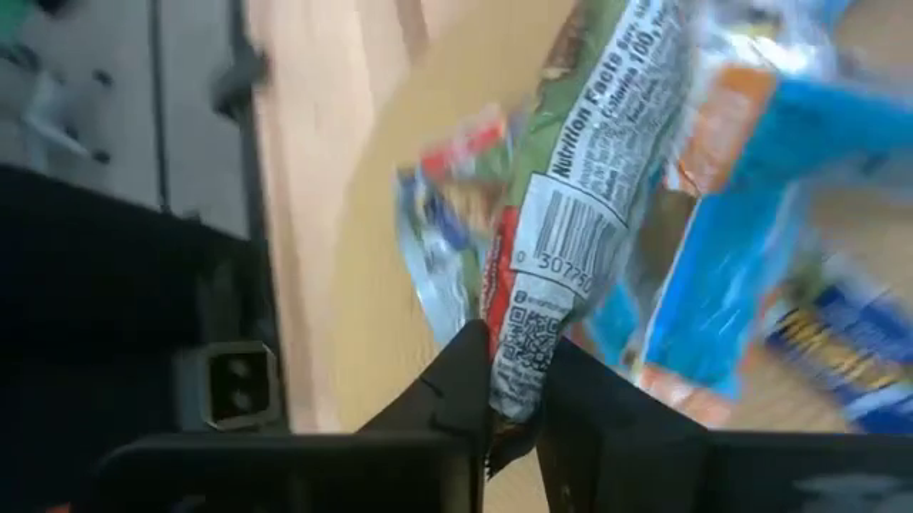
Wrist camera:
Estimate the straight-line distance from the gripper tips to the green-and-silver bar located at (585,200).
around 0.039 m
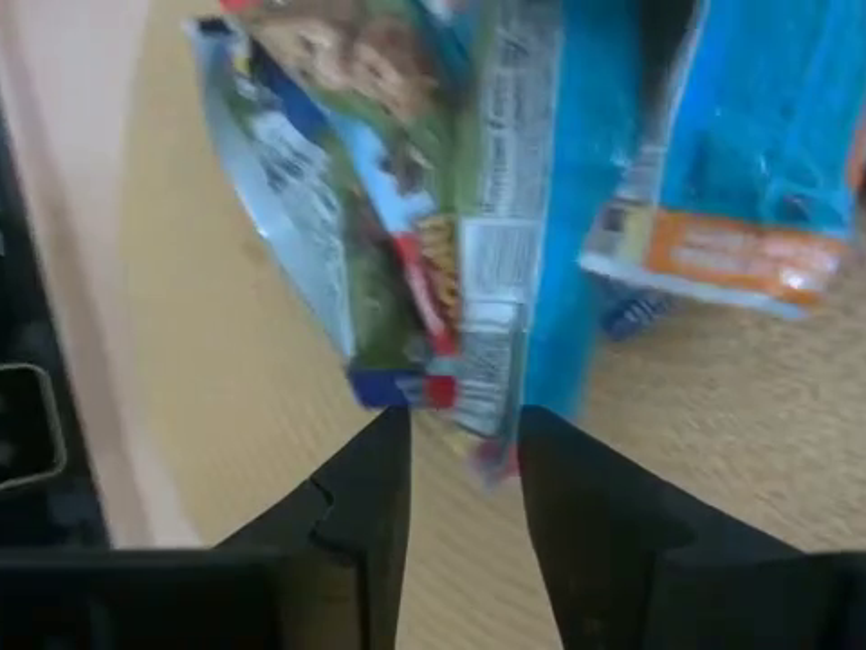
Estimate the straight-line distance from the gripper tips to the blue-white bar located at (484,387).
around 0.011 m
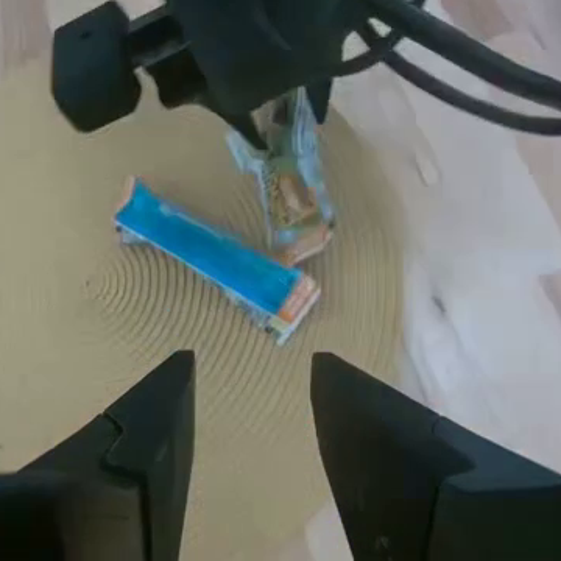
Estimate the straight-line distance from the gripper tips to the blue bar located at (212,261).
around 0.179 m
